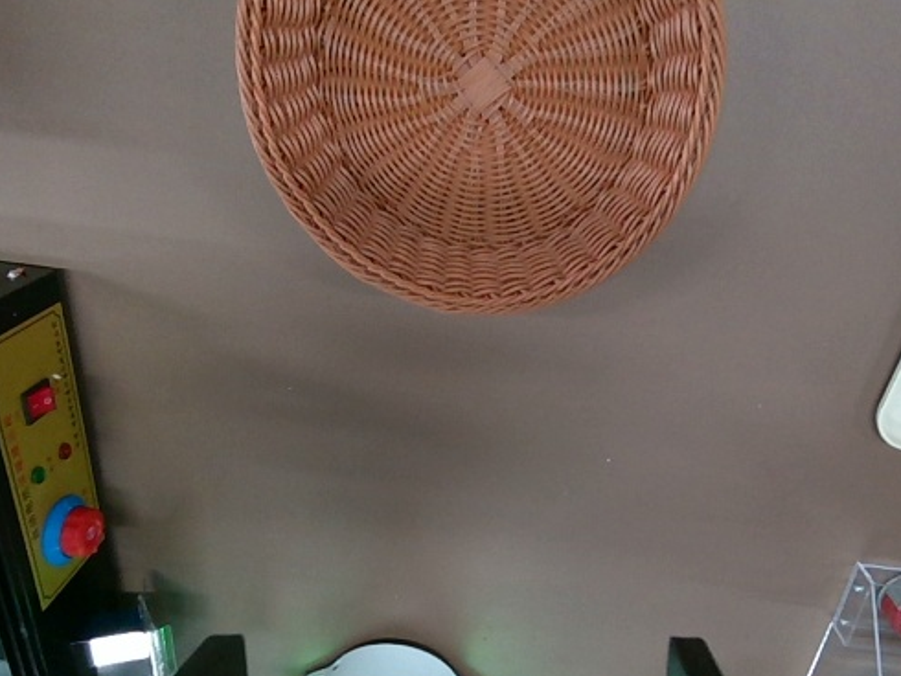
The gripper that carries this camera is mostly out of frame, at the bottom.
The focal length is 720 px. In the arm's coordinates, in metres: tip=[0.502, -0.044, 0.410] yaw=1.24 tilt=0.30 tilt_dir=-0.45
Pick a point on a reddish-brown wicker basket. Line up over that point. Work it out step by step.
Reddish-brown wicker basket: pixel (480, 135)
Spot straight below the gripper: (515, 245)
Offset right in the image ≈ -0.022 m
Offset up in the image ≈ 0.077 m
Image right, in the arm's axes = (cos(yaw), sin(yaw)) = (cos(1.24), sin(1.24)) = (0.325, 0.946)
Image up, in the arm's axes = (-sin(yaw), cos(yaw)) = (-0.946, 0.325)
Move = offset right × image right + offset up × image up = -0.022 × (0.325, 0.946) + 0.077 × (-0.946, 0.325) = (-0.080, 0.004) m
New position = tip + move = (0.502, -0.044) + (-0.080, 0.004) = (0.422, -0.040) m
Length of the move = √((-0.080)² + 0.004²) = 0.080 m
Lined up already (within 0.02 m)? 0.080 ≥ 0.02, so no
